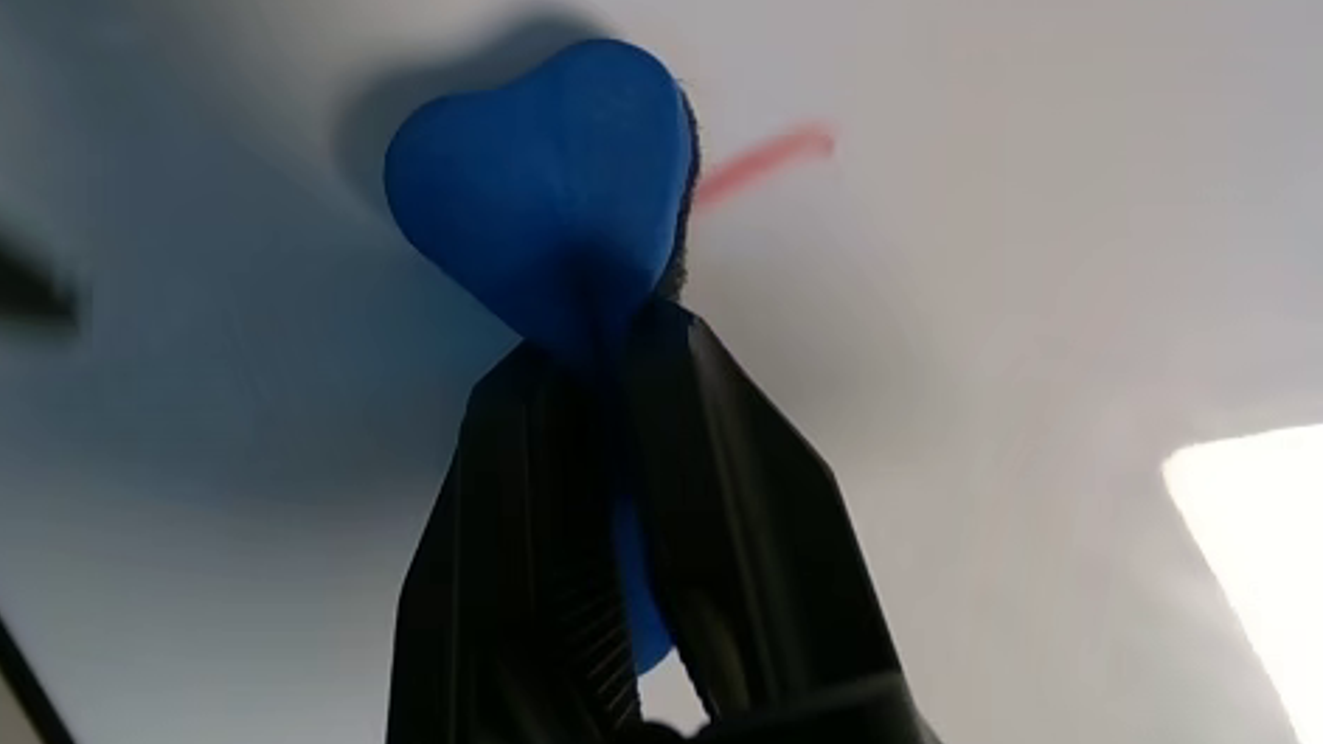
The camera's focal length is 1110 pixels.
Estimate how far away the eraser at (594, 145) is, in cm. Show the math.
Physical size: about 3.5 cm
Edge pixels: (470, 290), (662, 67)
Size in the image = sqrt((662 - 470)^2 + (290 - 67)^2) = 294 px
Depth = focal length * physical size / size in the image = 1110 * 3.5 / 294 = 13.2 cm
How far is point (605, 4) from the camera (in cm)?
15.0
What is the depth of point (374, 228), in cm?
15.9
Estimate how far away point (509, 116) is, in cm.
13.1
